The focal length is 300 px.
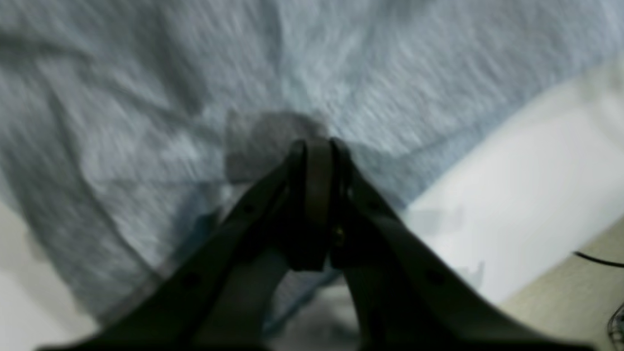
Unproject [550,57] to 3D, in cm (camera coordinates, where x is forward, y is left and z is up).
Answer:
(11.2, -8.8, 4.4)

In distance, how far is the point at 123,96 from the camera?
0.355 feet

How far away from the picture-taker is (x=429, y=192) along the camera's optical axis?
0.430 feet

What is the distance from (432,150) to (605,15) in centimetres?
7.8

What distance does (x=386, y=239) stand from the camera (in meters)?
0.073

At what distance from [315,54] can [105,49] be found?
72 mm

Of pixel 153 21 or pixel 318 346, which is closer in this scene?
pixel 153 21

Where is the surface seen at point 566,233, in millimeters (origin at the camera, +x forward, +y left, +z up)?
(144, -123, -28)

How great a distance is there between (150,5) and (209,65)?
2.5 cm

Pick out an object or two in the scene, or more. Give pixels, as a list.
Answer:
- cable (613, 263)

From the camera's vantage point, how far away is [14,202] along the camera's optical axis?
11.4cm

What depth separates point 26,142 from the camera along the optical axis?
0.109 metres

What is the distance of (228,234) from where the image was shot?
0.078 metres

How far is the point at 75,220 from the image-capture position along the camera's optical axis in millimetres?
118

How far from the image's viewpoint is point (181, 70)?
0.108 metres

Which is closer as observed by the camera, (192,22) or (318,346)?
(192,22)
